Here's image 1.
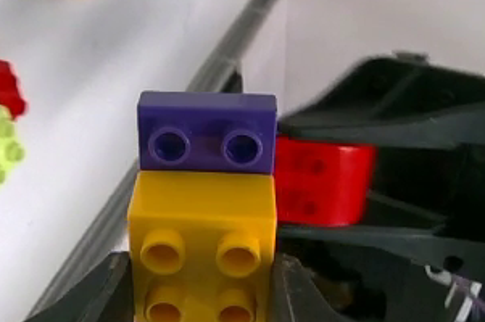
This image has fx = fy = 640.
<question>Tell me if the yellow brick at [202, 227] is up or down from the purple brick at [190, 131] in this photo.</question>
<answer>down</answer>
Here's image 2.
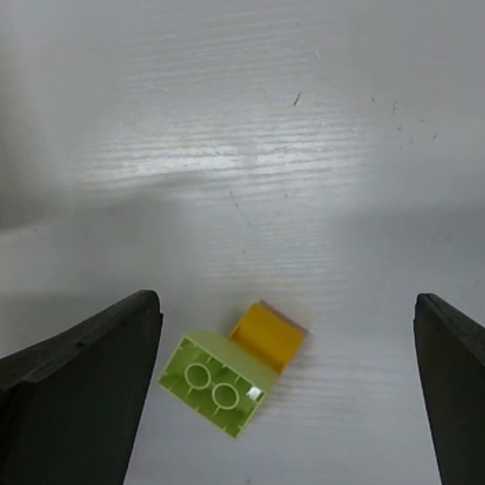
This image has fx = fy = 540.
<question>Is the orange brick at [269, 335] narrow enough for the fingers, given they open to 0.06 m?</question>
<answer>yes</answer>
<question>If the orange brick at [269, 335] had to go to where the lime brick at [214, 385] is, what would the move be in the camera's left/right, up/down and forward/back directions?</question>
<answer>left 0.025 m, down 0.021 m and back 0.014 m</answer>
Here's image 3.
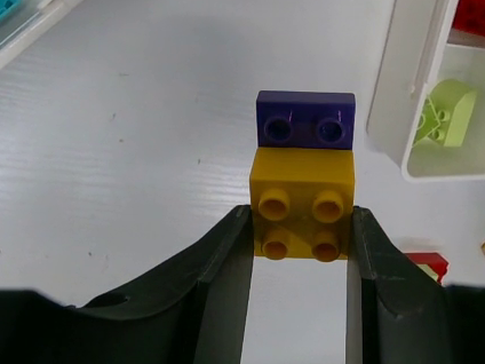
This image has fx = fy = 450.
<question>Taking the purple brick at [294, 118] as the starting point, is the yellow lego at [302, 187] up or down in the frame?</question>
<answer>down</answer>
